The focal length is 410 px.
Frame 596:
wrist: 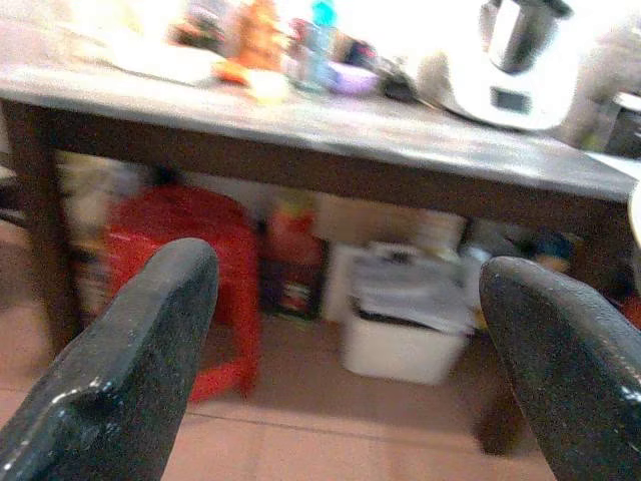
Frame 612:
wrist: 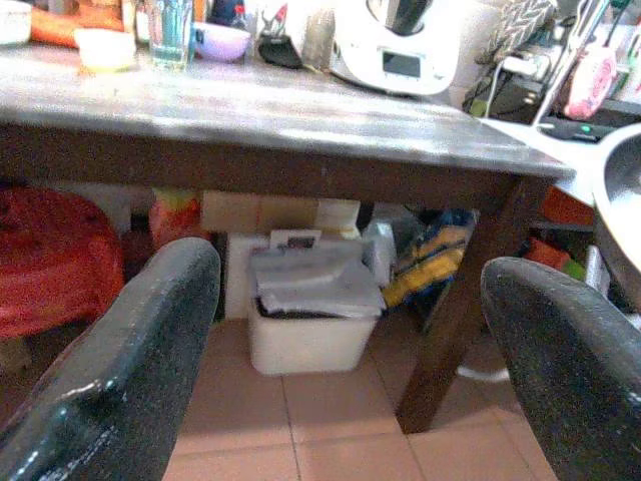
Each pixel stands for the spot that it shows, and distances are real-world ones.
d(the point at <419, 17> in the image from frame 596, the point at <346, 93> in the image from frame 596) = 0.35 m.
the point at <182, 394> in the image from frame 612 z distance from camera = 0.08 m.
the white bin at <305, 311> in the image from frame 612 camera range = 0.95 m.
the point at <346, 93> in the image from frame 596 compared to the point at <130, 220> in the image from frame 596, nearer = The point at <130, 220> in the image from frame 596.
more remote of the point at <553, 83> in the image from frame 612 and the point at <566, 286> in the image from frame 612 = The point at <553, 83> in the image from frame 612.
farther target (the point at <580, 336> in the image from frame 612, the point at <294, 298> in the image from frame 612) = The point at <294, 298> in the image from frame 612.
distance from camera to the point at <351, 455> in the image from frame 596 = 0.93 m.
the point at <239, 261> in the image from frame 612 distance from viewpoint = 1.06 m.
